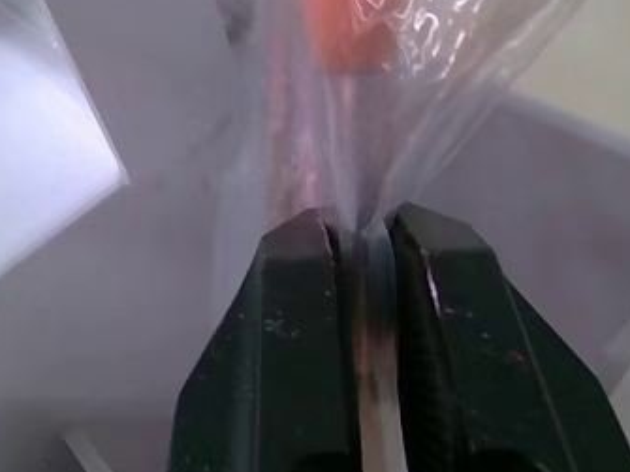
Question: Report the depth value at the spot at pixel <565, 147>.
A. 99 mm
B. 172 mm
Answer: B.

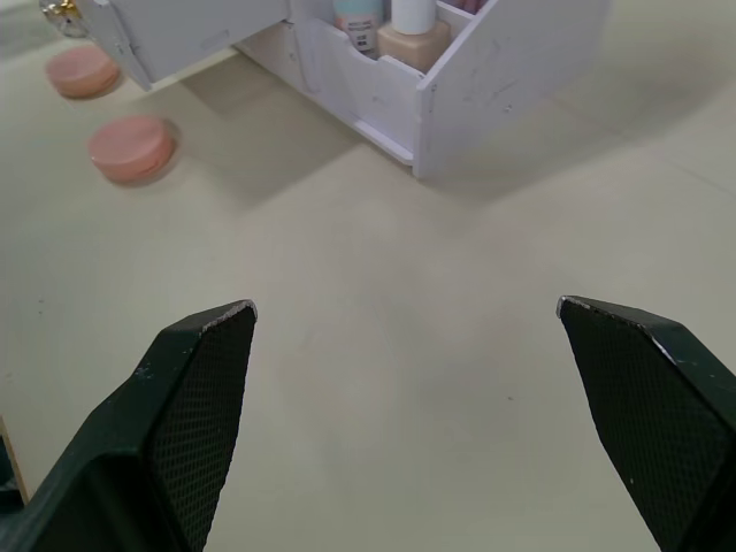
Question: Report the depth value at the spot at pixel <236, 385>.
A. 86 mm
B. 44 mm
Answer: A.

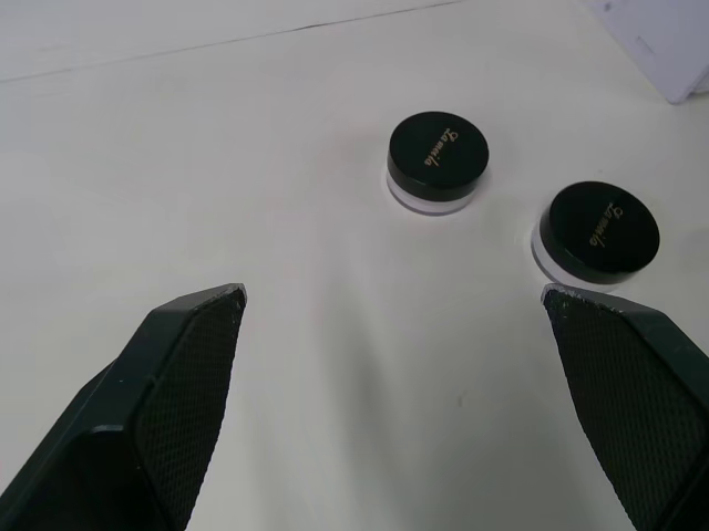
Question: Report the depth value at the spot at pixel <468, 224>.
A. 55 mm
B. 229 mm
C. 112 mm
D. 27 mm
Answer: B.

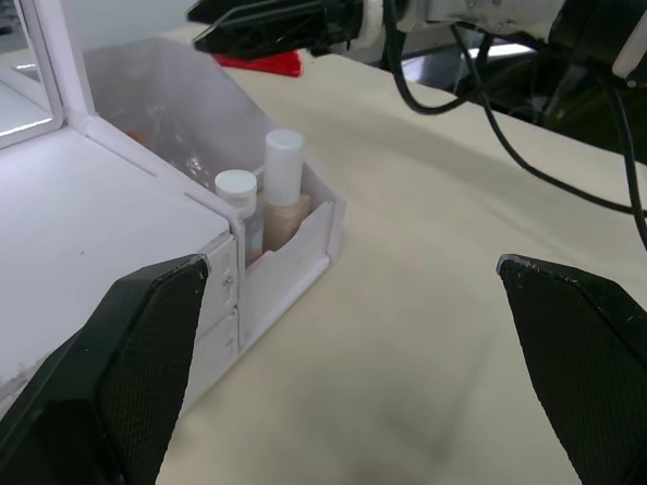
Question: Report the depth value at the spot at pixel <621, 43>.
A. 240 mm
B. 440 mm
Answer: A.

